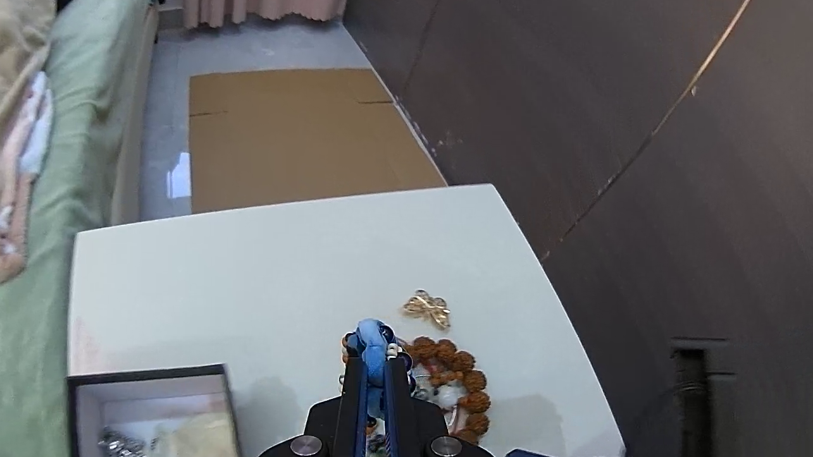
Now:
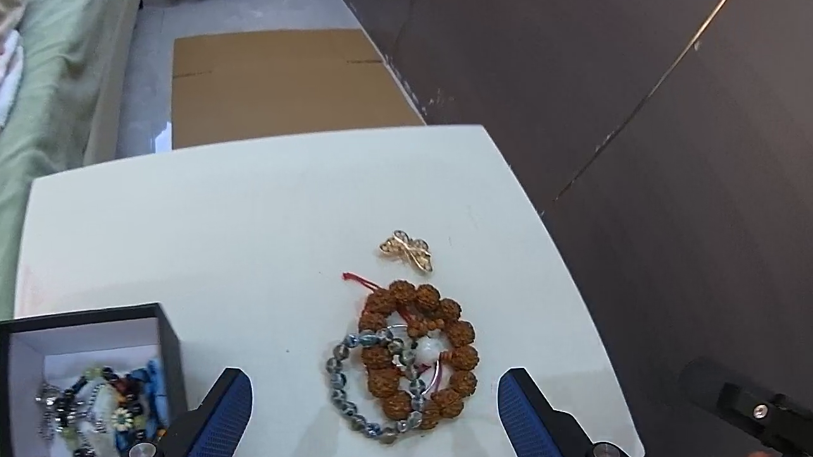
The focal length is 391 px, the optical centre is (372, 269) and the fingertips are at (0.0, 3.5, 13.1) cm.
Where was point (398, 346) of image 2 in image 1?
[423, 394]
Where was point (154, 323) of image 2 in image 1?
[220, 380]
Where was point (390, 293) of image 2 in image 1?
[414, 349]
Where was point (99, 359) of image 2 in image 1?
[160, 409]
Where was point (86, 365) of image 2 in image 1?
[147, 413]
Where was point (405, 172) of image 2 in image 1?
[424, 235]
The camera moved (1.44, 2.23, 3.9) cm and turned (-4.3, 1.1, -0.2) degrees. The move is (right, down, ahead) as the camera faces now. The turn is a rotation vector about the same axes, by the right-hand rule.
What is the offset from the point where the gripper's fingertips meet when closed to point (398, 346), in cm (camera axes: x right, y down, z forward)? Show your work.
In image 1: (423, 394)
Lens distortion: too large to triangulate
Depth by eye ~ 22.5 cm
Right of the camera = (x - centre x) * depth / focal length = (398 - 372) * 22.5 / 391 = 1.5 cm
Down from the camera = (y - centre y) * depth / focal length = (346 - 269) * 22.5 / 391 = 4.4 cm
From the fingertips = (right, down, depth) - fingertips = (1.5, 4.4, 22.5) - (0.0, 3.5, 13.1) = (1.5, 0.9, 9.4) cm
Between the fingers? no
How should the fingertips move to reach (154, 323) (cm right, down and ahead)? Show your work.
In image 1: (220, 380)
Lens distortion: too large to triangulate
Depth by eye ~ 17.4 cm
Right of the camera ~ -11.0 cm
Down from the camera ~ 2.7 cm
From the fingertips = (right, down, depth) - fingertips = (-11.0, 2.7, 17.4) - (0.0, 3.5, 13.1) = (-11.0, -0.8, 4.3) cm
Between the fingers? no
